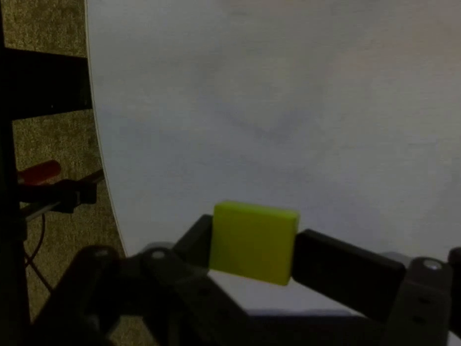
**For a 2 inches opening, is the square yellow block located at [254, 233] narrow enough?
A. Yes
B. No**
A

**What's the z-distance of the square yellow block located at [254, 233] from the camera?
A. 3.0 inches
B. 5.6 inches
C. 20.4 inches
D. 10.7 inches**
B

